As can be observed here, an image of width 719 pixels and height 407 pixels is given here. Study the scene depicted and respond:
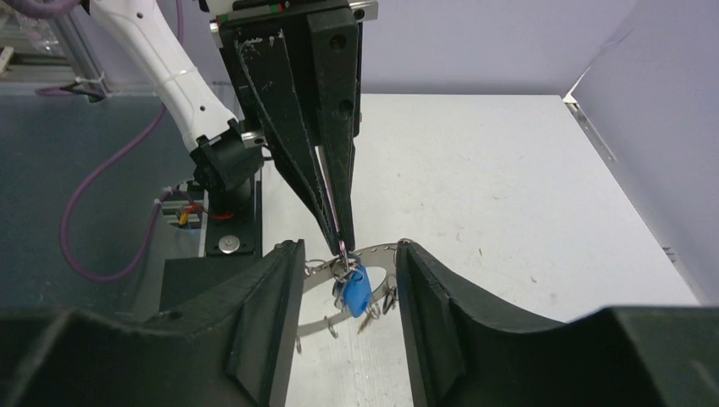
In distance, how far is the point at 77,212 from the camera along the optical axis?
1.782 feet

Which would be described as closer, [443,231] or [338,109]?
[338,109]

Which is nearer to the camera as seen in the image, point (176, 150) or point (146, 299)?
point (146, 299)

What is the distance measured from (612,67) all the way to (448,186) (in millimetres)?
484

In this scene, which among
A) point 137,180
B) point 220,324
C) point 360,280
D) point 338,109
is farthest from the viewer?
point 137,180

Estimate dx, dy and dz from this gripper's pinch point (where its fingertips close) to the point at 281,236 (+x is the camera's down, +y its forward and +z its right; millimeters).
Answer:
(34, 419, -114)

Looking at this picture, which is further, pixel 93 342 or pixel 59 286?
pixel 59 286

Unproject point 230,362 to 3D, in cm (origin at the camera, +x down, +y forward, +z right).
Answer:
(2.9, 6.7, -2.3)

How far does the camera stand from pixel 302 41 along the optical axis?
16.8 cm

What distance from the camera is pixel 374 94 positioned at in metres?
0.795

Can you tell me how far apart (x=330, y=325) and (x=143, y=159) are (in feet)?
1.370

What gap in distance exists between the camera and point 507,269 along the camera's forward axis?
0.590 meters

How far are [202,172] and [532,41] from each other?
705 millimetres

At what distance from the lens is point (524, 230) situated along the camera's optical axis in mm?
640

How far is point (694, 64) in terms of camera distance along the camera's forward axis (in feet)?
2.067

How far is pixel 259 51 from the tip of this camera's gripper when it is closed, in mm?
93

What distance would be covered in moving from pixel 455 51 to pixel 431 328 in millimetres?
773

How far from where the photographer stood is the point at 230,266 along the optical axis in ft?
1.711

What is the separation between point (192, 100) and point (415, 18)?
45.0 cm

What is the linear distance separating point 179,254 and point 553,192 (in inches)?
26.08

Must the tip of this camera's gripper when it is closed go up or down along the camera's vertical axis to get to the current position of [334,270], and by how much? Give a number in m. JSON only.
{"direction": "down", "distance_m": 0.022}

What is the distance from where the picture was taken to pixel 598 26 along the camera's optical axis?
2.489 feet

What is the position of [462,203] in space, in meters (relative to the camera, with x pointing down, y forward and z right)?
(0.002, 0.654, 0.188)

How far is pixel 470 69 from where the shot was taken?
0.809 m

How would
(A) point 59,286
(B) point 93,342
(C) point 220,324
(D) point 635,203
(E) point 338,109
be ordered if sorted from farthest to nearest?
(D) point 635,203, (A) point 59,286, (E) point 338,109, (C) point 220,324, (B) point 93,342

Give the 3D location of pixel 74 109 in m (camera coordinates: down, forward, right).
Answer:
(-0.168, 0.656, -0.510)

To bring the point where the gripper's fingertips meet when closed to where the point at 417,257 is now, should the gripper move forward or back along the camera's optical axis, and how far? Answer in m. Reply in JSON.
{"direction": "back", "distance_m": 0.030}
